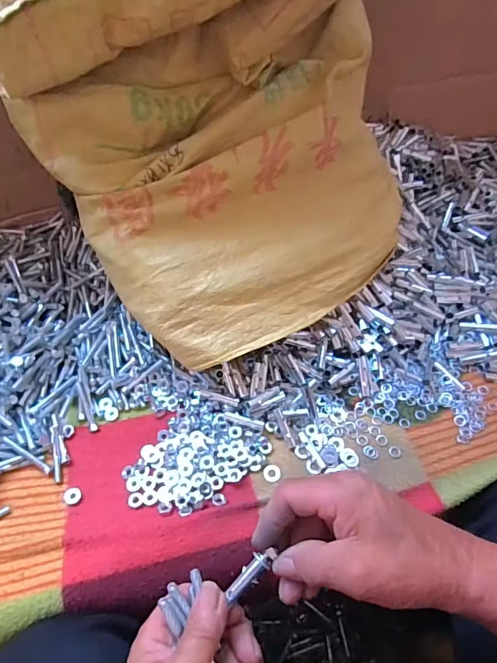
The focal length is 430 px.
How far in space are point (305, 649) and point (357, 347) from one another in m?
0.44

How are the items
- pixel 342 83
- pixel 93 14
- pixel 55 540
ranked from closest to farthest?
pixel 93 14
pixel 55 540
pixel 342 83

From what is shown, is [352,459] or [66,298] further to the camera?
[66,298]

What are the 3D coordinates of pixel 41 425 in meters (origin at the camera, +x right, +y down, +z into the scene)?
(-0.221, 0.101, 0.464)

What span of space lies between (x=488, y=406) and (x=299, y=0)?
44.1 centimetres

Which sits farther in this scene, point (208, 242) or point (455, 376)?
point (455, 376)

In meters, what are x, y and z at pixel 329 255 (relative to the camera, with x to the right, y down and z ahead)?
(0.086, -0.081, 0.466)

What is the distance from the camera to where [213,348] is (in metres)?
0.44

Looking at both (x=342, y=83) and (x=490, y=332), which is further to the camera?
(x=490, y=332)

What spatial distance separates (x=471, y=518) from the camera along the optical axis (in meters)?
0.41

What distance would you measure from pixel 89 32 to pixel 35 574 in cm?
46.5

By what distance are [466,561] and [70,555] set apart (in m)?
0.33

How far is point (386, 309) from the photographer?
0.51 m

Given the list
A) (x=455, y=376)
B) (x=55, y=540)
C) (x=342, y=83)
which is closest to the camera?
(x=55, y=540)

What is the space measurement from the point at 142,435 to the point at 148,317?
0.13 metres

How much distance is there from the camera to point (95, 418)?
47.9 centimetres

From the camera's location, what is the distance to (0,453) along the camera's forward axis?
443mm

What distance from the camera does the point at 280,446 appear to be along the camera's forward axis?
46.2cm

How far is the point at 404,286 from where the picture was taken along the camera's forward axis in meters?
0.54

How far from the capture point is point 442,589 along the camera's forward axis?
0.27m

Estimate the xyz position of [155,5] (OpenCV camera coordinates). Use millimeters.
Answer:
(-74, -257, 343)

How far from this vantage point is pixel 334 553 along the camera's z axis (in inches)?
11.25

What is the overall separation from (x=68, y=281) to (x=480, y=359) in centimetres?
51.2
